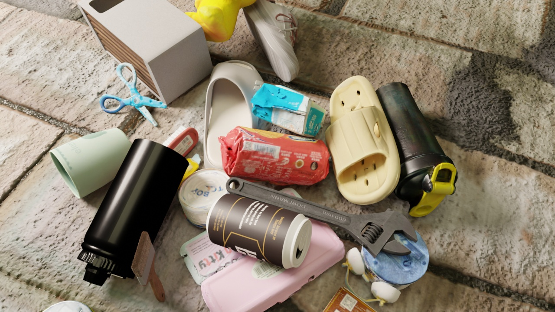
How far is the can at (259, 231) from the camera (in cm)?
52.5
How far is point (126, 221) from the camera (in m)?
0.512
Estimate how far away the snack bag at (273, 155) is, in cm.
61.1
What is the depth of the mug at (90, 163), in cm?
63.4
